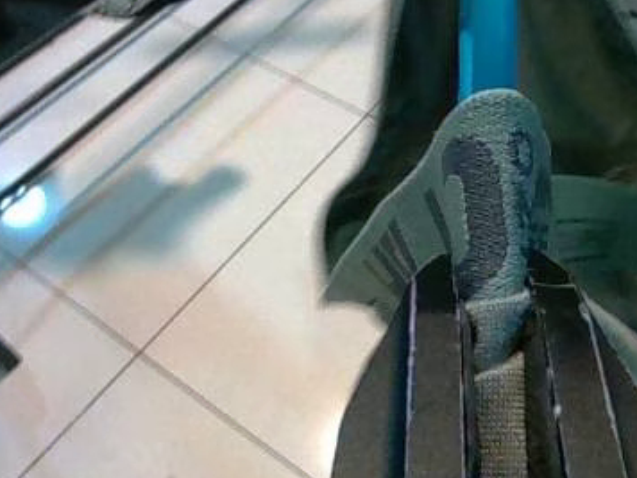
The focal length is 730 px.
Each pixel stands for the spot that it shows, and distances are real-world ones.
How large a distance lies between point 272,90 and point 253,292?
42.6cm

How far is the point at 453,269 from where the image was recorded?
9.5 centimetres

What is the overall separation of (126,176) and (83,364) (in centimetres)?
32.7

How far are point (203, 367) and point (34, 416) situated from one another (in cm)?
21.1

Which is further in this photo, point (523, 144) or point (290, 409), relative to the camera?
point (290, 409)

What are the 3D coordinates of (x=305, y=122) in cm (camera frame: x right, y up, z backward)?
(-2.2, 20.4, -126.7)

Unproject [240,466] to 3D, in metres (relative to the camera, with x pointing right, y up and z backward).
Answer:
(-0.092, -0.278, -0.937)

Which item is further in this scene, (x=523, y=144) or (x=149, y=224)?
(x=149, y=224)

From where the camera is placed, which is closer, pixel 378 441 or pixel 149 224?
pixel 378 441

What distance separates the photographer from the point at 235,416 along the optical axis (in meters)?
0.97

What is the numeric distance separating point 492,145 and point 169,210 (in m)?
1.11

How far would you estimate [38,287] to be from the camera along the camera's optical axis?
1.10 m

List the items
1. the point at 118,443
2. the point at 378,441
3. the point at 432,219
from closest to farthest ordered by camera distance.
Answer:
the point at 378,441 < the point at 432,219 < the point at 118,443

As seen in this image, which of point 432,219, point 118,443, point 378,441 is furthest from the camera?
point 118,443

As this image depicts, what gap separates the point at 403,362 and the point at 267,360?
3.095 ft

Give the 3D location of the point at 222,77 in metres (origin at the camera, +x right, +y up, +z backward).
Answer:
(-0.173, 0.297, -1.348)

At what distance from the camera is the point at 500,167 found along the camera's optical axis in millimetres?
94

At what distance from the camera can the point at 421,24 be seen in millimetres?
142

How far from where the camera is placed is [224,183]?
119.9 centimetres

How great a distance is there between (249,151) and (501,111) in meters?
1.16

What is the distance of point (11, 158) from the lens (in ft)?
4.07

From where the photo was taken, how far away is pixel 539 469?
7.5cm

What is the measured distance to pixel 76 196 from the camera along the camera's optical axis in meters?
1.20
